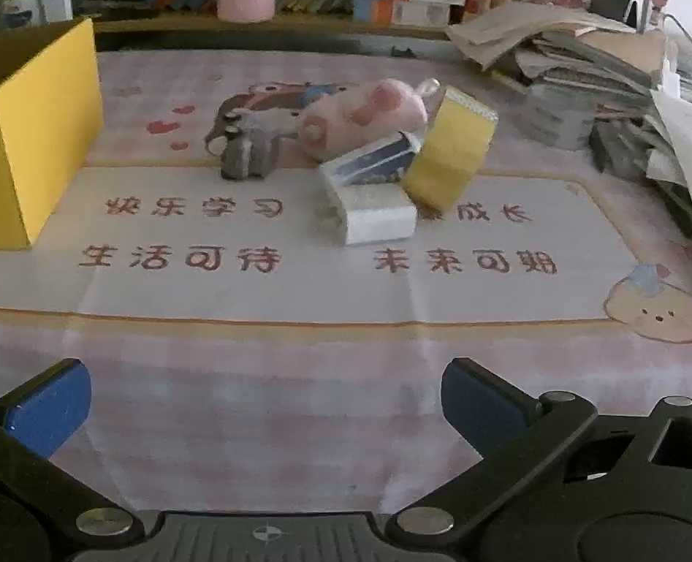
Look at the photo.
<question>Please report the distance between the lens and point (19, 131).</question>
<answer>approximately 30.5 cm</answer>
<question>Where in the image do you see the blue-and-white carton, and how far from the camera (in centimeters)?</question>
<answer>(372, 164), 39.6 cm</answer>
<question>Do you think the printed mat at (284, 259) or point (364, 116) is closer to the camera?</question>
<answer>the printed mat at (284, 259)</answer>
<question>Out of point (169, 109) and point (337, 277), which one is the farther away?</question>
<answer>point (169, 109)</answer>
